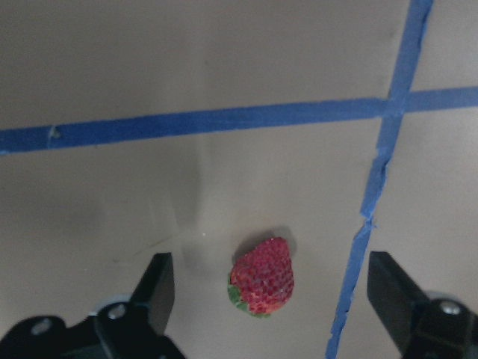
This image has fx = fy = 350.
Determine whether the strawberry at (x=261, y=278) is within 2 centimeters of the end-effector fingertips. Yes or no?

yes

